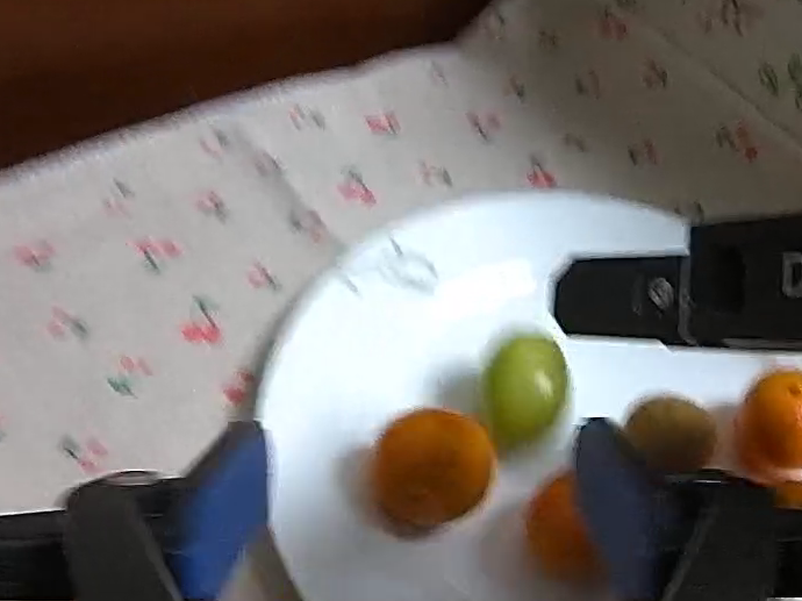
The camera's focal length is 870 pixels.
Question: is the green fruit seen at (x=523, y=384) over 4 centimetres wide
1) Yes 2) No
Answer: 2

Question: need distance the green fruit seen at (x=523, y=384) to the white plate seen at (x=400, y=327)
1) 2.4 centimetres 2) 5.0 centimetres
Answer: 2

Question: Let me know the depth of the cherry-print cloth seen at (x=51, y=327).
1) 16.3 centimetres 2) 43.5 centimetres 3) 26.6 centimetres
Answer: 3

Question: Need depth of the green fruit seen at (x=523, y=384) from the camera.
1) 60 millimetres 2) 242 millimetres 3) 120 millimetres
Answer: 2

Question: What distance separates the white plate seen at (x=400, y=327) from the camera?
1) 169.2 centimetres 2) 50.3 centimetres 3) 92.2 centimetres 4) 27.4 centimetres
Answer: 4

